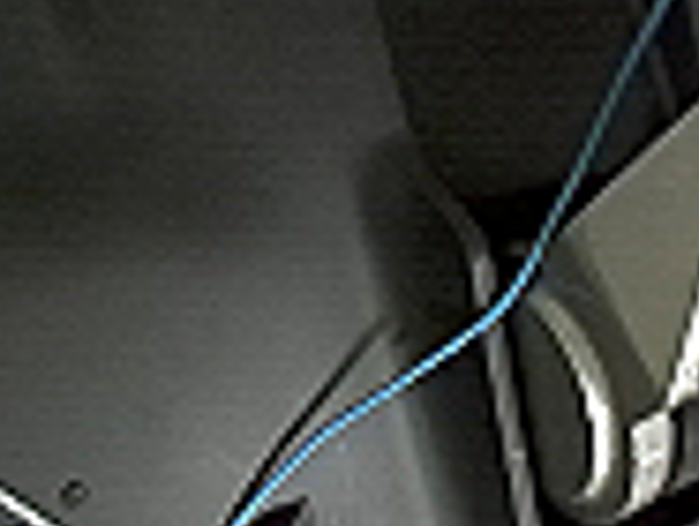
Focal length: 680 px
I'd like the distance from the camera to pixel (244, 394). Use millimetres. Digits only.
296
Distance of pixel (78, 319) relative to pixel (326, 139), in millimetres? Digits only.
125
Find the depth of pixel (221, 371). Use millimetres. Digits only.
294
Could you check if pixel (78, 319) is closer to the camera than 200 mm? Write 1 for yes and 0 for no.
0
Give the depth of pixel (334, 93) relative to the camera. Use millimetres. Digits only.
304
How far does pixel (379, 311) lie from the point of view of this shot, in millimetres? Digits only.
308
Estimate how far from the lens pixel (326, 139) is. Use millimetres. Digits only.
303
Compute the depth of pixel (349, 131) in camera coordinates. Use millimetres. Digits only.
305
